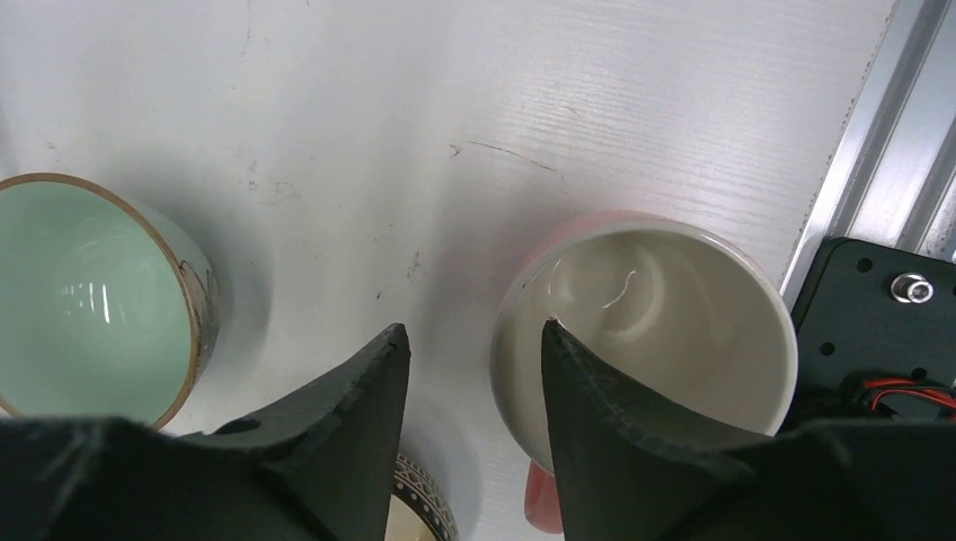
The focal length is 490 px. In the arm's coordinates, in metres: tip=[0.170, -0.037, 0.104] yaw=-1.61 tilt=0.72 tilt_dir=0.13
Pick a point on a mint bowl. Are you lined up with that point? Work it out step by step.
Mint bowl: pixel (79, 303)
Where the gripper would land if it went straight down: (505, 279)
Offset right in the picture ~ -0.208 m
Offset up in the picture ~ -0.010 m
Picture right, in the arm's axes = (cos(yaw), sin(yaw)) = (cos(-1.61), sin(-1.61)) = (-0.039, -0.999)
Picture up, in the arm's axes = (-sin(yaw), cos(yaw)) = (0.999, -0.039)
Move = offset right * picture right + offset up * picture up = -0.208 * (-0.039, -0.999) + (-0.010) * (0.999, -0.039) = (-0.002, 0.208) m
Goal = tip + move = (0.170, -0.037) + (-0.002, 0.208) = (0.168, 0.171) m
Distance to move = sqrt((-0.002)**2 + 0.208**2) = 0.208 m
Lined up (within 0.02 m)? 0.208 >= 0.02, so no
